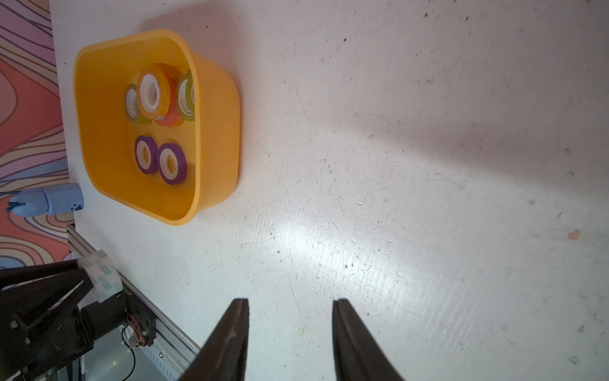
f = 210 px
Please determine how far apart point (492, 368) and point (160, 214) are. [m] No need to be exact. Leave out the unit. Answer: 0.31
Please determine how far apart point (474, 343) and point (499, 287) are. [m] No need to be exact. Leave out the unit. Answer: 0.05
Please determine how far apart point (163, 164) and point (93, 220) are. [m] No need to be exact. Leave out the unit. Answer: 0.33
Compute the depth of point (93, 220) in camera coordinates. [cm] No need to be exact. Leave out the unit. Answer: 48
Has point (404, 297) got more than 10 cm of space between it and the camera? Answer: Yes
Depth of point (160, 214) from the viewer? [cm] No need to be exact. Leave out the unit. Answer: 23
